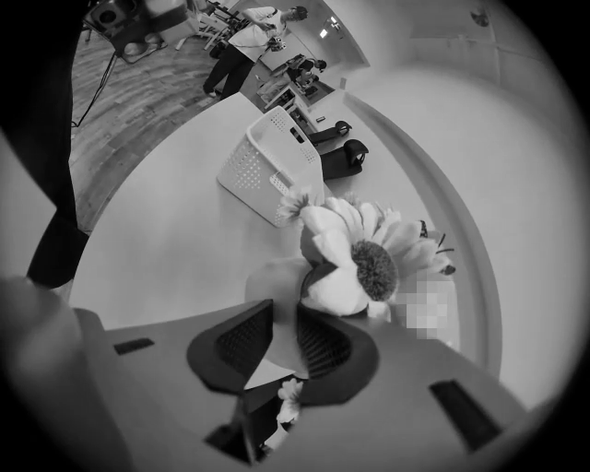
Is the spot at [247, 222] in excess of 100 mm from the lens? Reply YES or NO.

YES

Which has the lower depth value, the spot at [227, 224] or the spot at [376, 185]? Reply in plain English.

From the camera's viewpoint, the closer of the spot at [227, 224] and the spot at [376, 185] is the spot at [227, 224].

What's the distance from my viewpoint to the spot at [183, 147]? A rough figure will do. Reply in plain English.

The estimated depth of the spot at [183, 147] from the camera is 228 mm.

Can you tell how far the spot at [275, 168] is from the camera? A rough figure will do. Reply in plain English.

The spot at [275, 168] lies at roughly 220 mm from the camera.

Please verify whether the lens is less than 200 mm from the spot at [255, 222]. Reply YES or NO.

NO

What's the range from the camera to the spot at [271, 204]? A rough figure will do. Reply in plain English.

The camera depth at the spot at [271, 204] is 301 mm.

